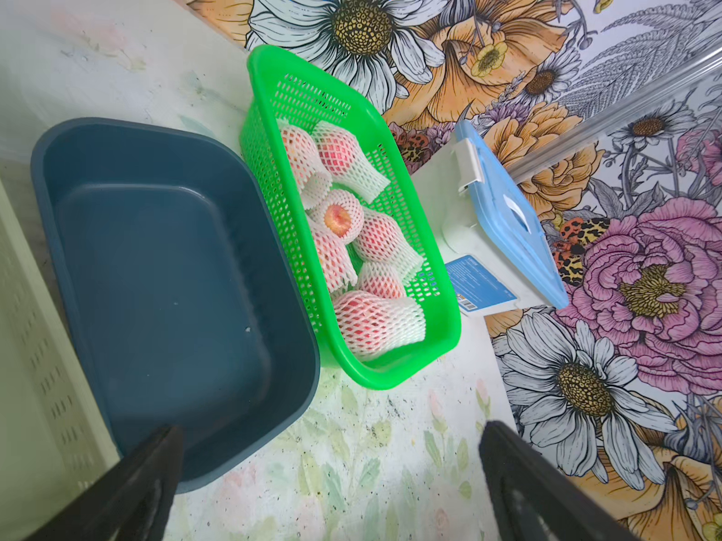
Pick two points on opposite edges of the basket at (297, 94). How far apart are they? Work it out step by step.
Real size ~ 37.1 cm
Opposite edges: (284, 50), (406, 378)
Apparent size = sqrt((406 - 284)**2 + (378 - 50)**2) = 350 px
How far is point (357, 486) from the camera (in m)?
0.331
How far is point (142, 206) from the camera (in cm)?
28.1
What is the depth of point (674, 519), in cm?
53.5
